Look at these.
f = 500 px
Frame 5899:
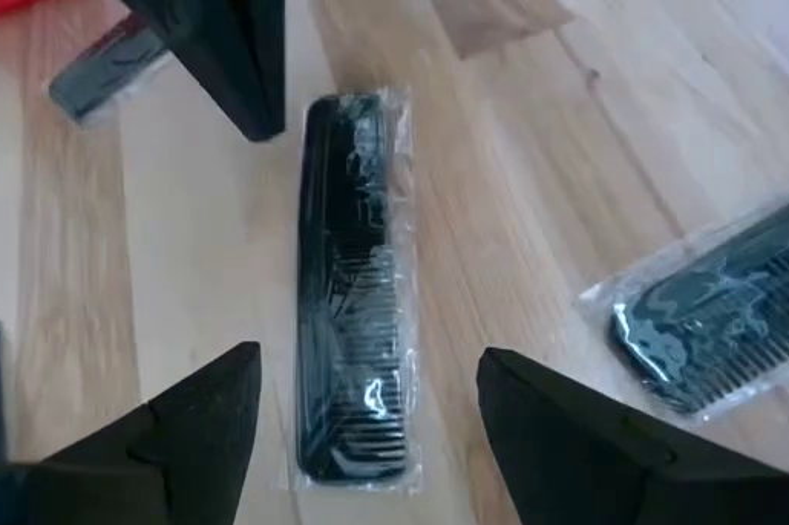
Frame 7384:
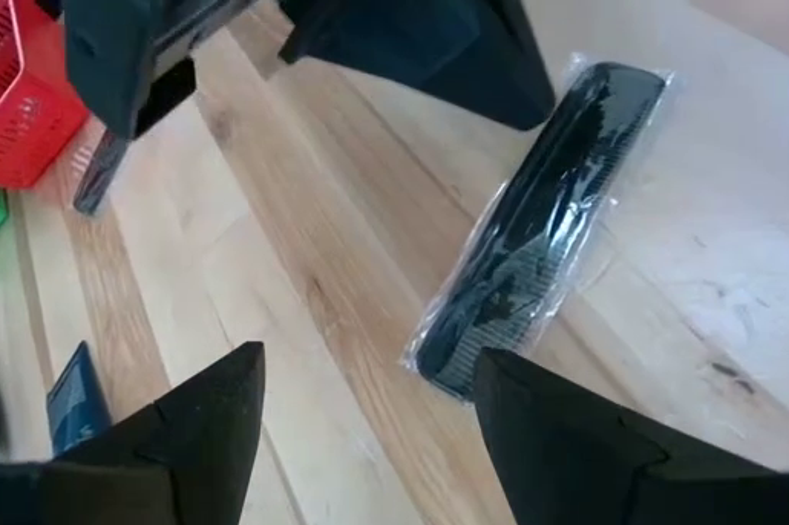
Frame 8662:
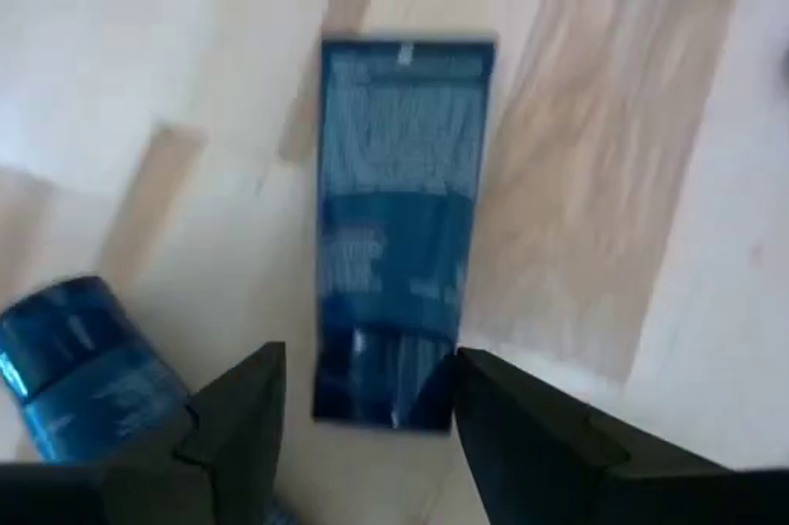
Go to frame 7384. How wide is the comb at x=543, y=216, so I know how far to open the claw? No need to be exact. Probably around 0.03 metres.
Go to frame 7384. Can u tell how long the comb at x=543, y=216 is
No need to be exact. Roughly 0.13 metres.
